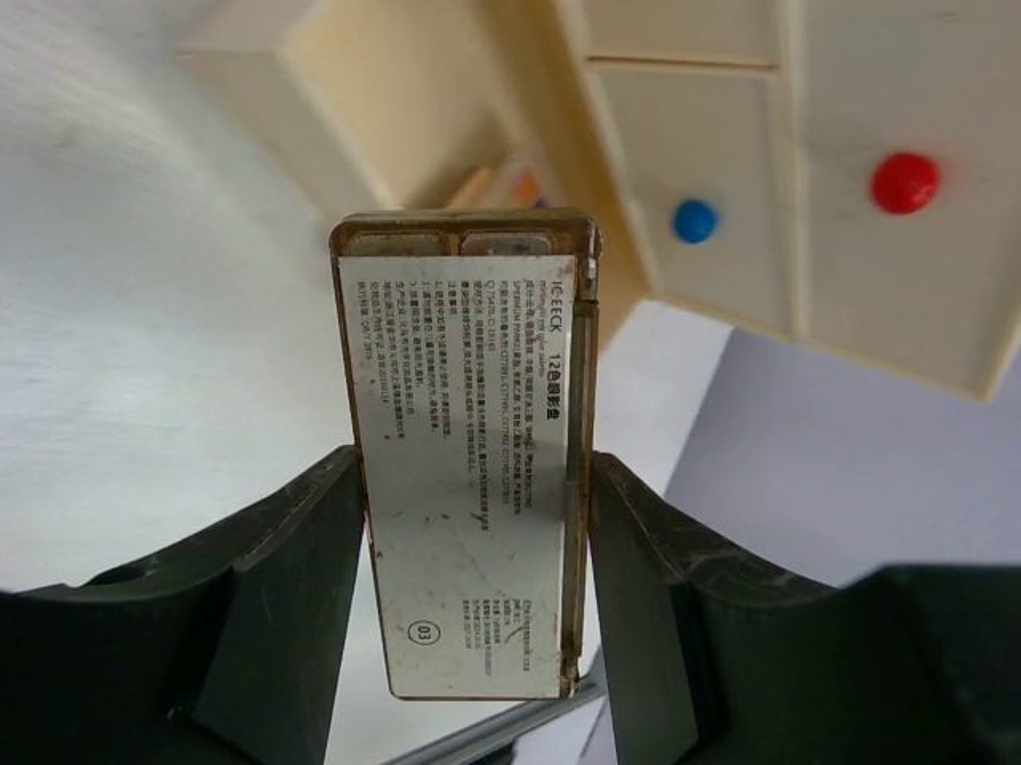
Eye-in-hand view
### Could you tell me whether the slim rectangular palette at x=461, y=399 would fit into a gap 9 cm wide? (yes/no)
yes

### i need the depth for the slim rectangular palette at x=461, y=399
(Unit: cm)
I'd estimate 12.8 cm.

